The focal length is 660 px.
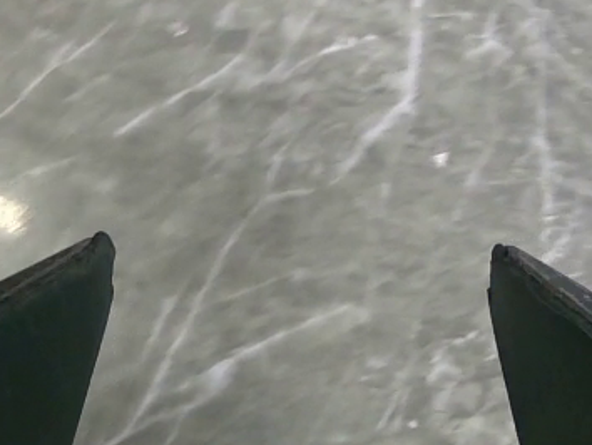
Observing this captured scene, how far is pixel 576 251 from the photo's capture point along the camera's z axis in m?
0.448

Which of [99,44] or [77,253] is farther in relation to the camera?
[99,44]

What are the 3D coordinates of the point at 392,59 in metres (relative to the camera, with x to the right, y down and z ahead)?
(0.060, -0.101, 0.399)

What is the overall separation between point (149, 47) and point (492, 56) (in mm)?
232

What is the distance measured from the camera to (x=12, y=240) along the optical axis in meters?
0.303

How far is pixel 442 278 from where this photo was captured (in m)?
0.399

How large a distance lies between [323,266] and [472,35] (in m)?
0.191

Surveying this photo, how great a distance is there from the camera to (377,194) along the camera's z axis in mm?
385

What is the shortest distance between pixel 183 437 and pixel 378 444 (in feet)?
0.366

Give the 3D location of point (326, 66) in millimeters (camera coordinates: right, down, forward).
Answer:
(18, -92, 379)

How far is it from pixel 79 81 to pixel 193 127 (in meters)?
0.060

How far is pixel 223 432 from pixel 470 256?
0.183m

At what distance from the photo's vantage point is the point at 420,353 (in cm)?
38.8

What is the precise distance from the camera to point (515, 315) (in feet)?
0.424

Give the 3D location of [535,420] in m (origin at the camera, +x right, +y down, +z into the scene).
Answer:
(0.043, 0.035, 0.117)

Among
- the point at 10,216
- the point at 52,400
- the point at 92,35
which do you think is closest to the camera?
the point at 52,400

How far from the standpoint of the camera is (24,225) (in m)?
0.306

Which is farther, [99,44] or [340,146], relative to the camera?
[340,146]

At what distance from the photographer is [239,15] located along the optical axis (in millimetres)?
358

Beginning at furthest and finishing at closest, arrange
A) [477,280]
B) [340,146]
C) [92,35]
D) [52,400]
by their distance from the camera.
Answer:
[477,280] → [340,146] → [92,35] → [52,400]

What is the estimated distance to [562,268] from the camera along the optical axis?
44.2cm

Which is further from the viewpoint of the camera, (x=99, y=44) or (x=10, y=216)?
(x=99, y=44)

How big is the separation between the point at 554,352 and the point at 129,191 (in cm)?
25.5
